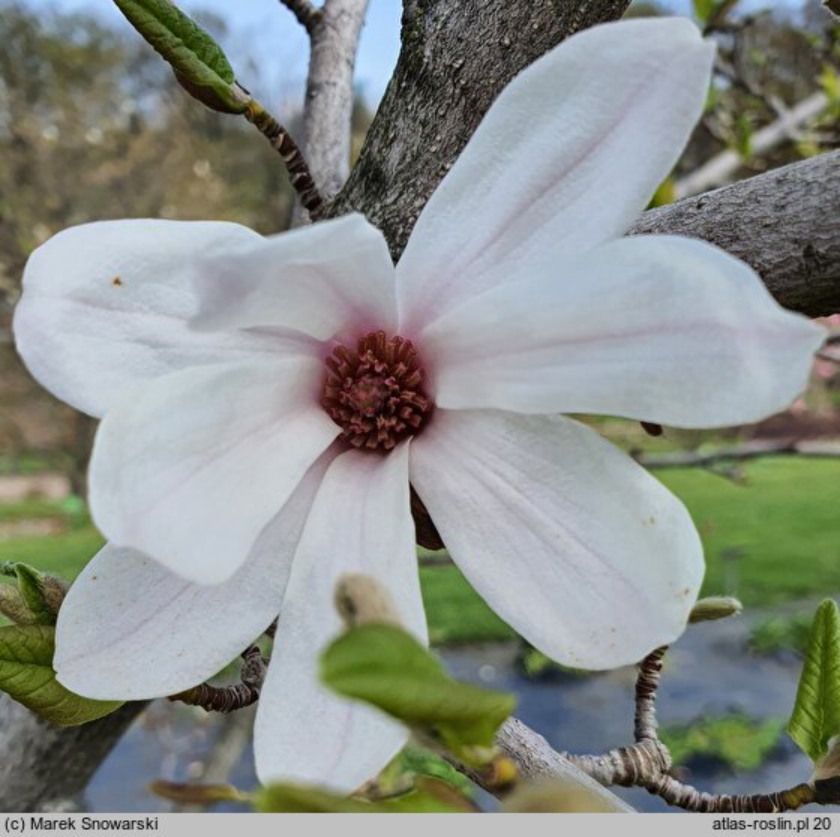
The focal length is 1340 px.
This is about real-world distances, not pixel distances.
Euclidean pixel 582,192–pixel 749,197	4.4 cm
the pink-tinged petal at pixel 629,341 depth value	22.1 cm
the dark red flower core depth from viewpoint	25.2 cm
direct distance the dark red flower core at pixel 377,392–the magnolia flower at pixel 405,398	0.6 cm
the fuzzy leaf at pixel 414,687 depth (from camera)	19.3 cm
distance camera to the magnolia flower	25.3 cm
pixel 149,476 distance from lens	22.4 cm
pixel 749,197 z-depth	26.0 cm
